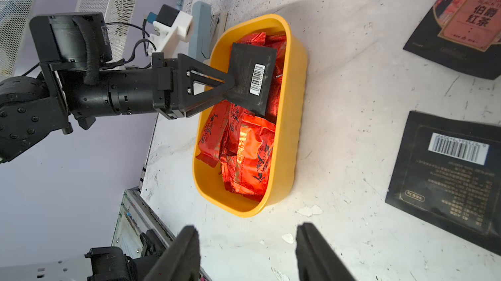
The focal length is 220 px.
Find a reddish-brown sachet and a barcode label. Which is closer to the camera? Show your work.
Reddish-brown sachet: pixel (253, 154), depth ≈ 28.8 cm
Barcode label: pixel (465, 150), depth ≈ 18.8 cm
Compare the depths: 18.8 < 28.8
Answer: barcode label
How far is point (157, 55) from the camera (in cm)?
26.7
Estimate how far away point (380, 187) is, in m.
0.228
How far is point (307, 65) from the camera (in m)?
0.317
